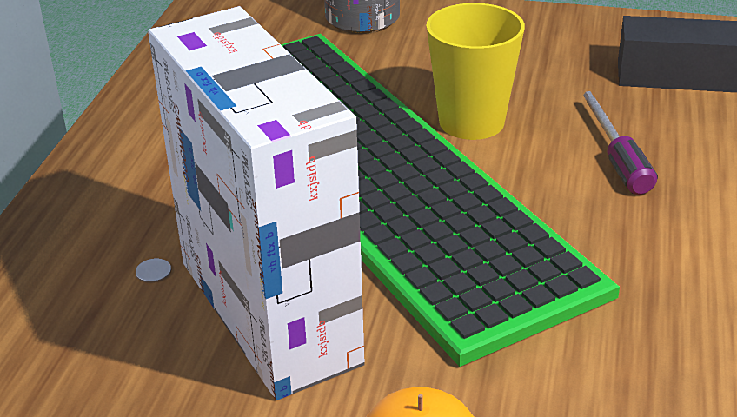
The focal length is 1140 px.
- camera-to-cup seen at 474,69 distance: 897 millimetres
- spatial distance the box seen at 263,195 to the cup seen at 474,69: 328 millimetres
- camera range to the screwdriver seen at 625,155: 880 millimetres
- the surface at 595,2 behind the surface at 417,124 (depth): 1900 millimetres
